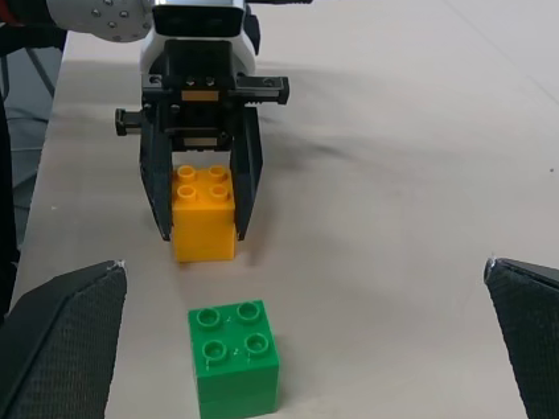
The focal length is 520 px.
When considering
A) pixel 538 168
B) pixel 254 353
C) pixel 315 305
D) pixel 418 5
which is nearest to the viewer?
pixel 254 353

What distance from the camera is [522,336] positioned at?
0.292 ft

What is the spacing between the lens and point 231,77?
0.27 m

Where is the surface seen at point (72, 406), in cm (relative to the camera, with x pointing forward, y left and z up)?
(7.1, 2.9, -2.8)

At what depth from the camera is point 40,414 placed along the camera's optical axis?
62 mm

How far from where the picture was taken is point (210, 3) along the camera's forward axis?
0.22 m

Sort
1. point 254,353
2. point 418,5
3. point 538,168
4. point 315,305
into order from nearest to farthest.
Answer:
1. point 254,353
2. point 315,305
3. point 538,168
4. point 418,5

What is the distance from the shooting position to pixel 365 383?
0.22m

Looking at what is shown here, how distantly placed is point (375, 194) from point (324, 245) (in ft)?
0.18

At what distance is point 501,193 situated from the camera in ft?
1.05

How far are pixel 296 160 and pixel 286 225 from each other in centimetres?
6.0

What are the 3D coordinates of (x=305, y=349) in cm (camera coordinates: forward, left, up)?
(23.1, -1.2, -6.2)

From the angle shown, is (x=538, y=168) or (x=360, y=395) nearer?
(x=360, y=395)

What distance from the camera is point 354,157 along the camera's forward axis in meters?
0.34

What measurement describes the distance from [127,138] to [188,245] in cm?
12.1

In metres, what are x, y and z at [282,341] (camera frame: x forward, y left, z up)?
(0.233, -0.001, -0.059)

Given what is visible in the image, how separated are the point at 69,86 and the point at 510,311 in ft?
1.23

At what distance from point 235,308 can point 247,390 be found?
0.102ft

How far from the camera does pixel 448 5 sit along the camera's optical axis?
21.79 inches

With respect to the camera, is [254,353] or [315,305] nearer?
[254,353]

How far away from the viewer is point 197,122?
27.6 centimetres

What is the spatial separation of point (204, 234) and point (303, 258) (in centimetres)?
5.4

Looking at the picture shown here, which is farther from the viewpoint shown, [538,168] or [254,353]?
[538,168]
